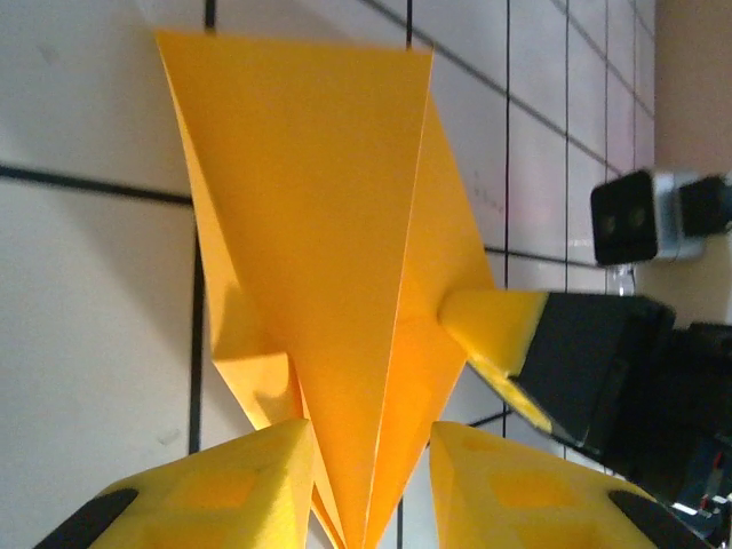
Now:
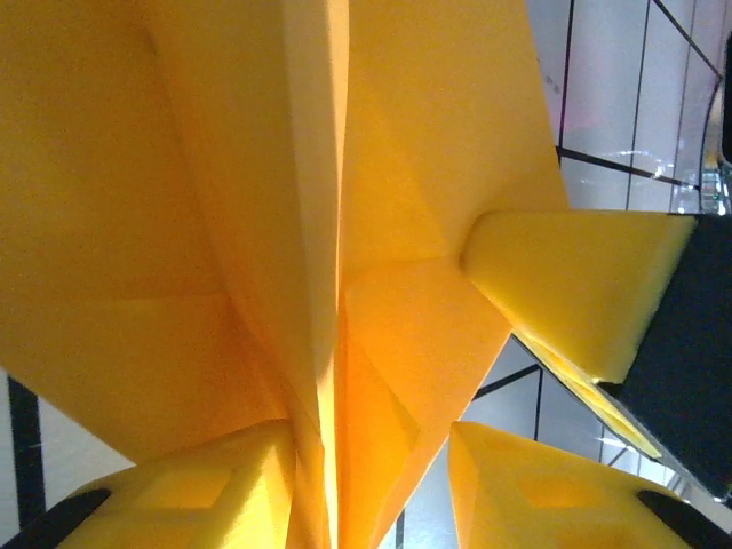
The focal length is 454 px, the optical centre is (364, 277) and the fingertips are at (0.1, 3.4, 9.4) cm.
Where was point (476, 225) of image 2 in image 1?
[445, 297]
